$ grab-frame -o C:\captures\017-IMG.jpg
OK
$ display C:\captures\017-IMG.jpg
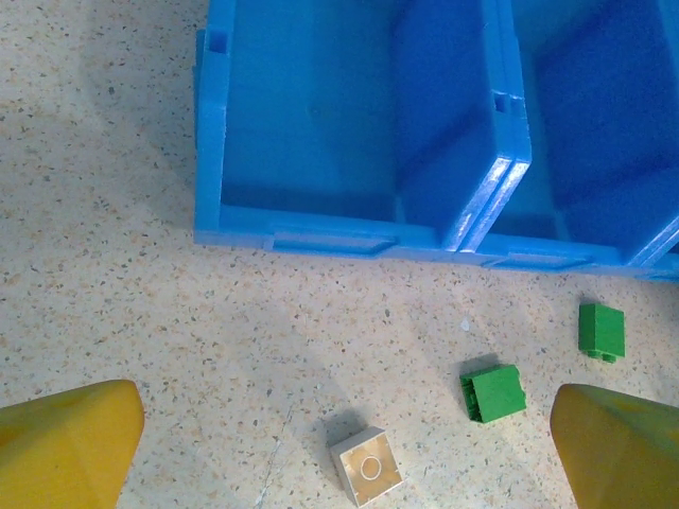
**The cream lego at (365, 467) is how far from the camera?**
9.4 in

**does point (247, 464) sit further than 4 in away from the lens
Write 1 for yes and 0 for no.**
1

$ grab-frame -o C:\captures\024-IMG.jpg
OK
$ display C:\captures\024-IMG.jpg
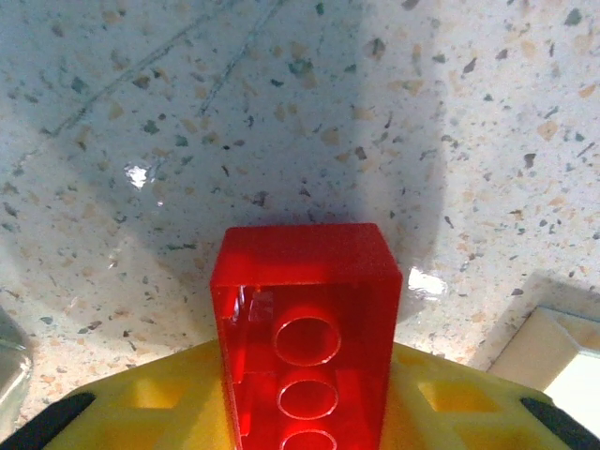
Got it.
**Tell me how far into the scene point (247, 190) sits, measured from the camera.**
3.0 in

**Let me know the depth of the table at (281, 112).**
2.8 in

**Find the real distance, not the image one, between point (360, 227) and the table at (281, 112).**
1.1 in

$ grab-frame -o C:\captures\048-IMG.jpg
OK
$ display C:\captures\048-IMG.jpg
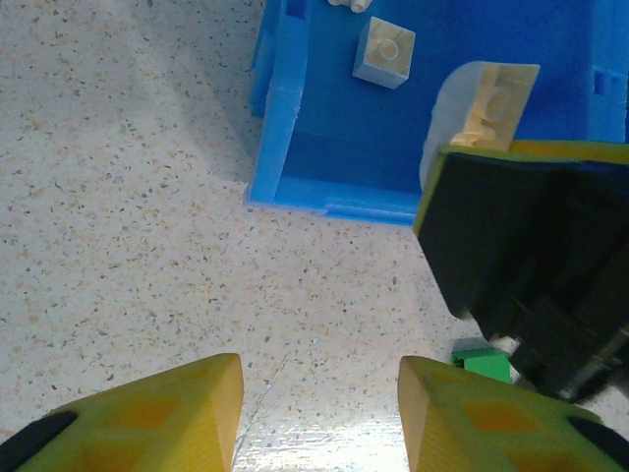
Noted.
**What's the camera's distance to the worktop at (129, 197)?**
8.7 in

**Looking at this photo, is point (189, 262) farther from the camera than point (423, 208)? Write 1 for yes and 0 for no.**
1

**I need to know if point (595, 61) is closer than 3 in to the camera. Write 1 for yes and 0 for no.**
0

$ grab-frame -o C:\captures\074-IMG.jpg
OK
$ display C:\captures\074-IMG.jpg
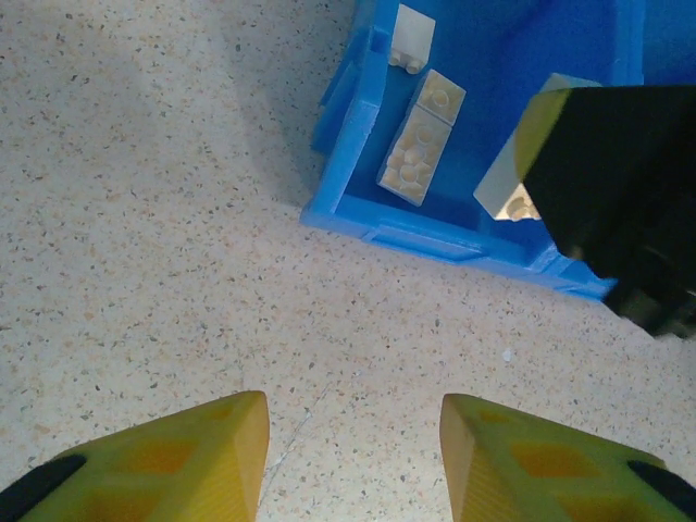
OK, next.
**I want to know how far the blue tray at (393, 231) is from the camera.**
9.6 in

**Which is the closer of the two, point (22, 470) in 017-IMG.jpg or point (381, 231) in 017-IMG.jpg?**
Point (22, 470) in 017-IMG.jpg

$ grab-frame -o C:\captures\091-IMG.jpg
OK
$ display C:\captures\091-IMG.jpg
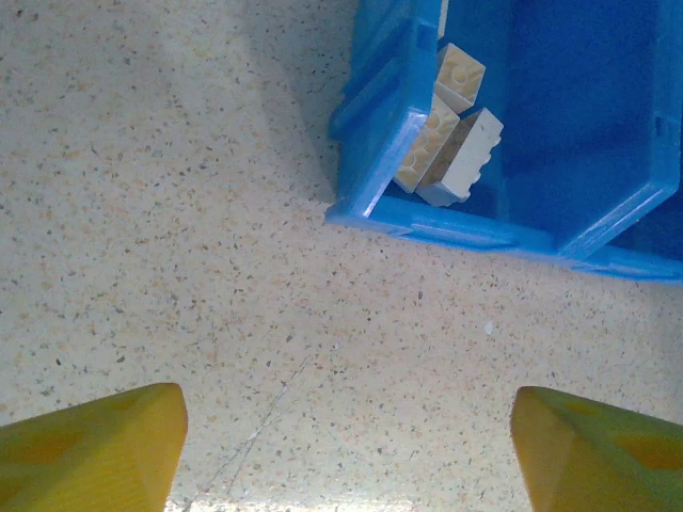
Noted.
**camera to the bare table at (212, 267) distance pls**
9.4 in

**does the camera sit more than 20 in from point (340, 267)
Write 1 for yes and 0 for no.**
0

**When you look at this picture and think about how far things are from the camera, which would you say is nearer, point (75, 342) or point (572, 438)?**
Point (572, 438)

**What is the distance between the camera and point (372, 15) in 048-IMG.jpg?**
10.3 in

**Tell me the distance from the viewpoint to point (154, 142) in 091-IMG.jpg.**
9.1 in

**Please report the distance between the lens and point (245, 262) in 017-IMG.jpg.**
10.5 in

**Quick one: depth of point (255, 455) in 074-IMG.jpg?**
3.2 in

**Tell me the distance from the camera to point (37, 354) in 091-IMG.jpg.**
8.1 in

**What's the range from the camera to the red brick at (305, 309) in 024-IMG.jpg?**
2.8 in

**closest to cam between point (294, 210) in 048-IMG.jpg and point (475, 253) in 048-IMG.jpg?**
Point (475, 253) in 048-IMG.jpg

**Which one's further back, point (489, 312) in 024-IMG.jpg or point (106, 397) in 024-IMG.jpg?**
Point (489, 312) in 024-IMG.jpg

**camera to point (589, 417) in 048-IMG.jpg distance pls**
2.5 in

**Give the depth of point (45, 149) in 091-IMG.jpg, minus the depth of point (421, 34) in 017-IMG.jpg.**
-3.1 in

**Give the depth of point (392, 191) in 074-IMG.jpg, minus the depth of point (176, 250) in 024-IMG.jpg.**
7.8 in

